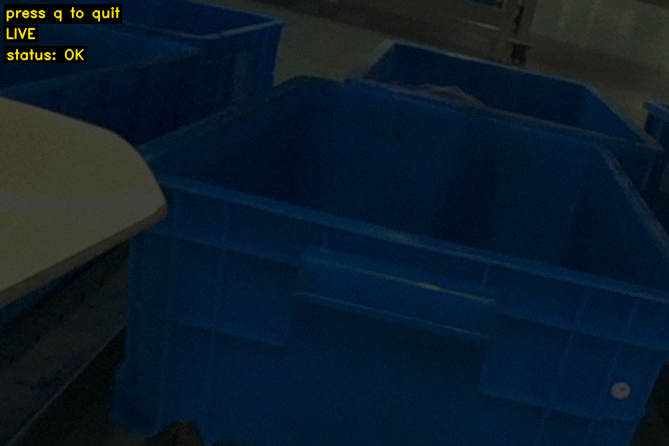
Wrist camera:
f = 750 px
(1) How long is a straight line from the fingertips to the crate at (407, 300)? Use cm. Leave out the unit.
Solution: 27.0
